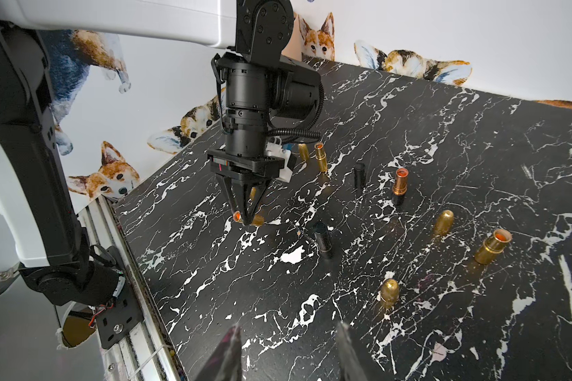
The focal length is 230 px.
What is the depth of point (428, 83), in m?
0.51
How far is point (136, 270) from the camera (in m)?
0.47
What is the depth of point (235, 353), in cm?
8.0
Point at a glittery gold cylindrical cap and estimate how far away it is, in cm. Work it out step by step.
Position in the image: (491, 248)
Edges: (477, 261), (508, 231)
Size in pixels = √((508 − 477)² + (261 − 231)²) = 43 px
True size ≈ 5.4 cm
Depth = focal length × true size / size in pixels = 230 × 5.4 / 43 = 28.9 cm
